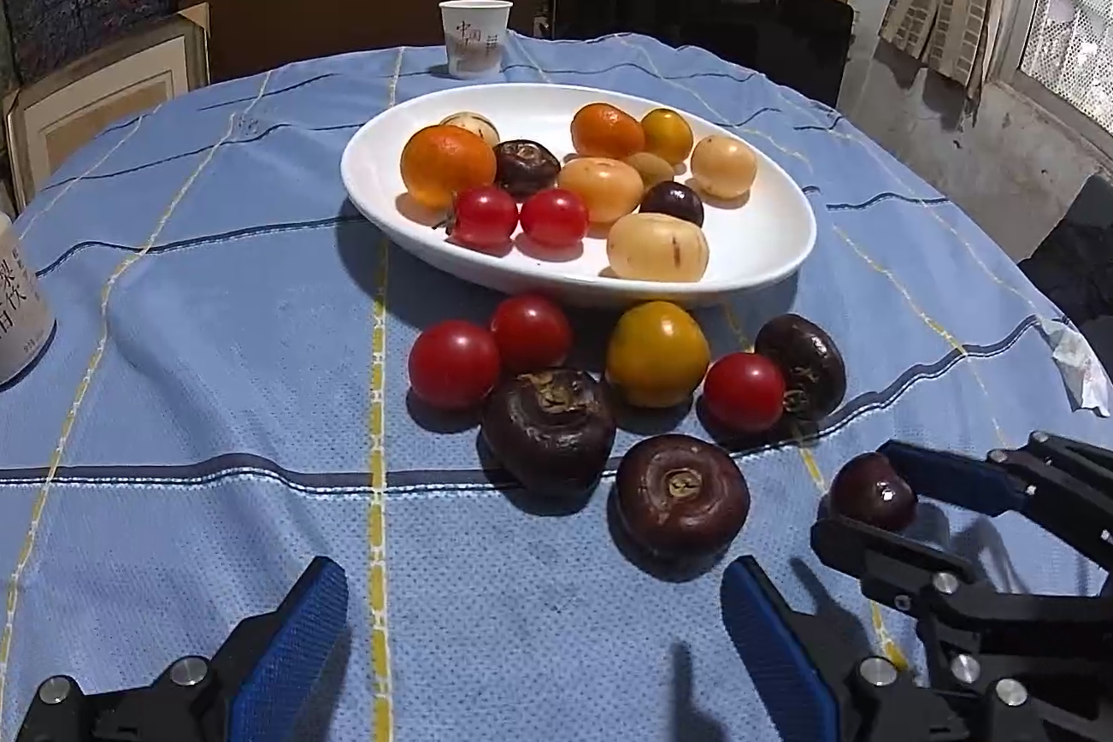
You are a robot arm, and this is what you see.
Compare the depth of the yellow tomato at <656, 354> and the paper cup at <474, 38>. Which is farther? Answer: paper cup
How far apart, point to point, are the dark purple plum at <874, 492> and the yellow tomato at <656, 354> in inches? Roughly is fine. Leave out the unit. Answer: 3
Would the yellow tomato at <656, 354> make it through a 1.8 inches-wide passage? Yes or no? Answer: Yes
